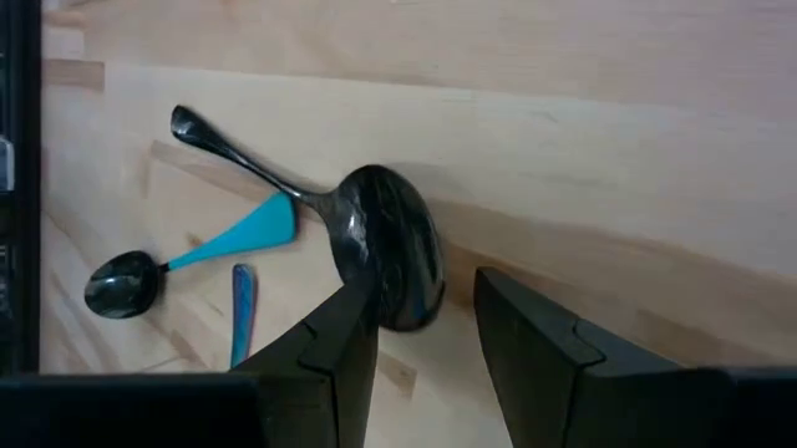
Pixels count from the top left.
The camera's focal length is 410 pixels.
To come in line with the gripper, the teal-handled spoon at pixel column 126, row 284 has to travel across the image to the right.
the black spoon at pixel column 371, row 210 is the destination; in depth from the camera, the teal-handled spoon at pixel column 126, row 284 goes closer
Left/right direction to push the teal-handled spoon at pixel column 126, row 284 to the black spoon at pixel column 371, row 210: right.
To place the teal-handled spoon at pixel column 126, row 284 at the blue handle at pixel column 264, row 230, the robot would have to move it horizontally to the right in the image.
The vertical direction in the picture that takes the teal-handled spoon at pixel column 126, row 284 to the black spoon at pixel column 371, row 210 is up.
